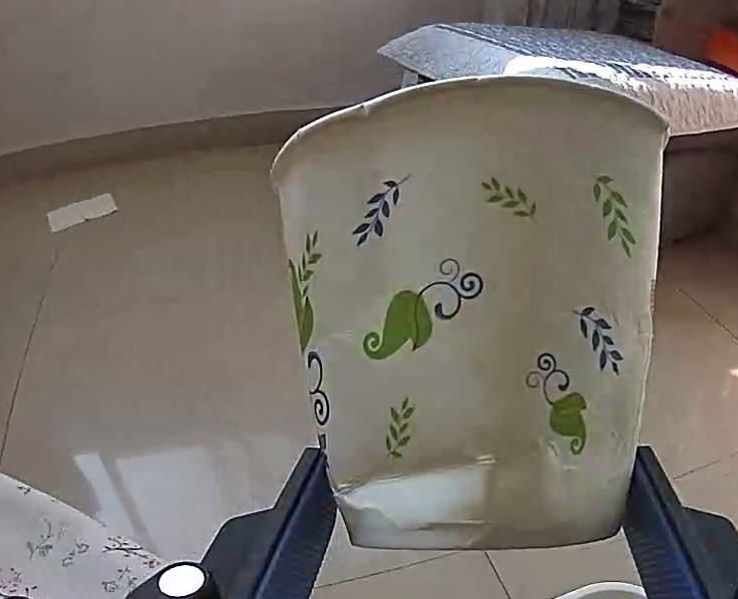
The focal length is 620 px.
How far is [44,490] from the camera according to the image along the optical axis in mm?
690

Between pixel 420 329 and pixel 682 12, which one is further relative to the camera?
pixel 682 12

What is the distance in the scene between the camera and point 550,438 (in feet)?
0.299

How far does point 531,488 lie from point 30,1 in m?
1.750

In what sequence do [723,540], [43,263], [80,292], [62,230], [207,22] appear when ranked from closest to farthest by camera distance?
[723,540], [80,292], [43,263], [62,230], [207,22]

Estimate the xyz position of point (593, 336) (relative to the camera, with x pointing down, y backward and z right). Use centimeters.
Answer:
(0.6, -9.4, 3.6)

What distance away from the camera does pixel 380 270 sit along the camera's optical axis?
4.00 inches

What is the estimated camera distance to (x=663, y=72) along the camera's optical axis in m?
0.950

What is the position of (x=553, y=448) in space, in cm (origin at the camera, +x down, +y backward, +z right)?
(2.3, -9.1, 2.8)

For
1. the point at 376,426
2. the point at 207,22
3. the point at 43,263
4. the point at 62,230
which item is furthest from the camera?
the point at 207,22

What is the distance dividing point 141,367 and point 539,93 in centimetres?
89.2

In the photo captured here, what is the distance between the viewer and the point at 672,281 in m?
1.072

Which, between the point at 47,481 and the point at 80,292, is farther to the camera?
the point at 80,292

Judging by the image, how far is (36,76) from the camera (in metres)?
1.431

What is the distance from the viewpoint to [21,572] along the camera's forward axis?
328 millimetres

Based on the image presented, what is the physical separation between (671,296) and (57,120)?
1596mm

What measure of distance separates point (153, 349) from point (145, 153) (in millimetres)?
886

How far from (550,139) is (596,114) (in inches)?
0.40

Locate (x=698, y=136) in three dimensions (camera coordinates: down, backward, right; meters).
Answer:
(-0.311, -0.995, 0.599)

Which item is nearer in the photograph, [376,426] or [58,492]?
[376,426]

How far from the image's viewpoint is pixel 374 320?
102 mm

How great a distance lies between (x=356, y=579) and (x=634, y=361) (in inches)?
22.75

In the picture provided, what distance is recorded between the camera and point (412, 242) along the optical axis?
9.9cm
